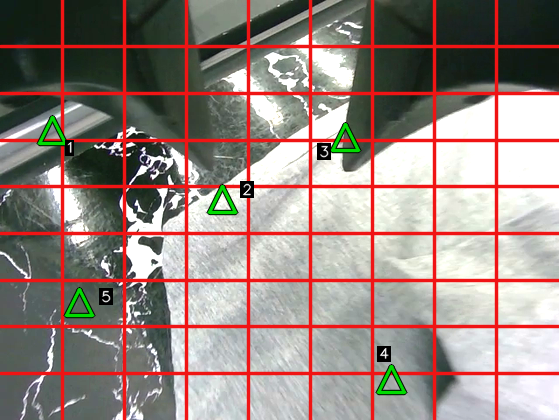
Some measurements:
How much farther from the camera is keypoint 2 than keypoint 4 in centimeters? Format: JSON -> {"estimate_cm": 5.0}
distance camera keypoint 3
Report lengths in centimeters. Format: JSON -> {"estimate_cm": 14.7}
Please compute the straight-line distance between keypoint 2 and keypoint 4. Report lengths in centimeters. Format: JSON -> {"estimate_cm": 11.9}
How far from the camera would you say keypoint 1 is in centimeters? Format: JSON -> {"estimate_cm": 23.8}
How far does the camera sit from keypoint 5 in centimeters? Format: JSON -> {"estimate_cm": 17.1}
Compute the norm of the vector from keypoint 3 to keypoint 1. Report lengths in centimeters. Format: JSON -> {"estimate_cm": 21.0}
